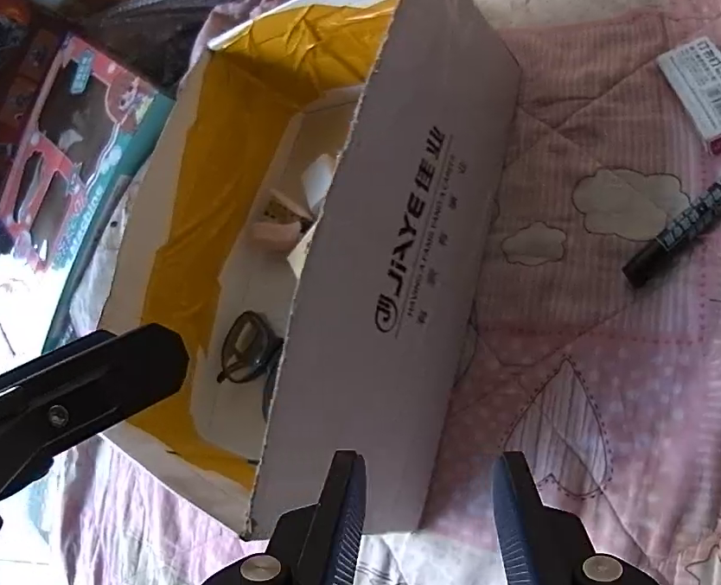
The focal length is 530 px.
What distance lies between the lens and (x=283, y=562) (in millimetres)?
81

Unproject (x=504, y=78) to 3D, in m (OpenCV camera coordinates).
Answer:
(0.088, -0.138, 0.312)

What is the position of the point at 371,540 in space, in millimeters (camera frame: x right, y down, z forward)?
(4, 146, 291)

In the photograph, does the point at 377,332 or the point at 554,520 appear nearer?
the point at 554,520

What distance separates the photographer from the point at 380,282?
0.24 m

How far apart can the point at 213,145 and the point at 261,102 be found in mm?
63

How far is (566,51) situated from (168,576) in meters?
0.52

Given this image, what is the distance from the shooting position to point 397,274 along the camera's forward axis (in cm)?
24.5

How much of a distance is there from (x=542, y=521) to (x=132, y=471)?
19.92 inches

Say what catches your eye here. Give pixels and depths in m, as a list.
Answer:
- white cardboard box (429, 241): 0.261 m
- black marker (718, 198): 0.213 m
- small white staple box (710, 98): 0.223 m

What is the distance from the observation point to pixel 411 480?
26.4 centimetres

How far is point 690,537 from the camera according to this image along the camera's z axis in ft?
0.60

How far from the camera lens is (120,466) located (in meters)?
0.51

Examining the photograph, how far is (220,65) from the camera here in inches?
16.00

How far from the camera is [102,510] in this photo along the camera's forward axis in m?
0.52

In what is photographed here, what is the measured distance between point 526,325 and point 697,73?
0.17 m

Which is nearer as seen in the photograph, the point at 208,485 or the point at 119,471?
the point at 208,485

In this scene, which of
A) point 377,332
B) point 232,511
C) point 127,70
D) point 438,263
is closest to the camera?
point 232,511
